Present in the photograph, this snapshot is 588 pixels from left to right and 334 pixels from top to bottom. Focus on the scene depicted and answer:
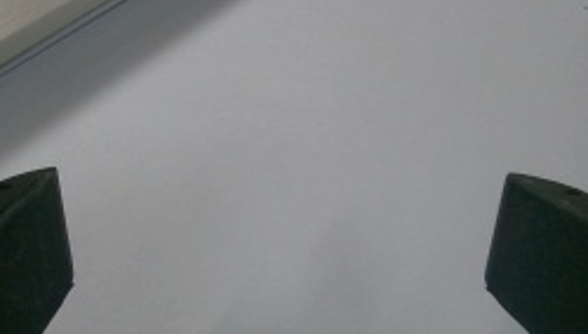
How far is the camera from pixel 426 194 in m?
0.18

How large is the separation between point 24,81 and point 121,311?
11.7cm

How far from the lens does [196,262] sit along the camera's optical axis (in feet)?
0.51

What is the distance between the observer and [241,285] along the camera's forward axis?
0.15 m

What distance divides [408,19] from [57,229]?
198mm

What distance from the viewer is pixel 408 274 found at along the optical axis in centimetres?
15.9

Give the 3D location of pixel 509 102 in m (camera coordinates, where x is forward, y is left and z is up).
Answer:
(0.213, -0.084, 0.025)

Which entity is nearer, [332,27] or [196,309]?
[196,309]

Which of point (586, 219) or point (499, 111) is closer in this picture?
point (586, 219)

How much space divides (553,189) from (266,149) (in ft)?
0.36

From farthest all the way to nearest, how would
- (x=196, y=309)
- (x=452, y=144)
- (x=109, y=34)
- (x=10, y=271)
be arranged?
1. (x=109, y=34)
2. (x=452, y=144)
3. (x=196, y=309)
4. (x=10, y=271)

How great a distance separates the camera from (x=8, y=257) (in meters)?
0.08

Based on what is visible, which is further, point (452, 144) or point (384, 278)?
point (452, 144)

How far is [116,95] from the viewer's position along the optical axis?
0.668 ft

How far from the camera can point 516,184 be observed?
0.10 meters

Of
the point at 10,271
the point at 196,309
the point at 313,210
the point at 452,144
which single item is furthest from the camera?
the point at 452,144

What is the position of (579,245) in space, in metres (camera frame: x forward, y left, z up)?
(0.085, -0.045, -0.013)

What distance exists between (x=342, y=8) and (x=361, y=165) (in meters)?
0.10

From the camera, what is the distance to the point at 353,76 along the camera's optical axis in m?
0.22

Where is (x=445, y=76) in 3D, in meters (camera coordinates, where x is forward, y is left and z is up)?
(0.221, -0.062, 0.037)

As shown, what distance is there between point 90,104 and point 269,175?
0.260 ft

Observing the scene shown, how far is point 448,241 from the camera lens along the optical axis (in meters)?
0.17
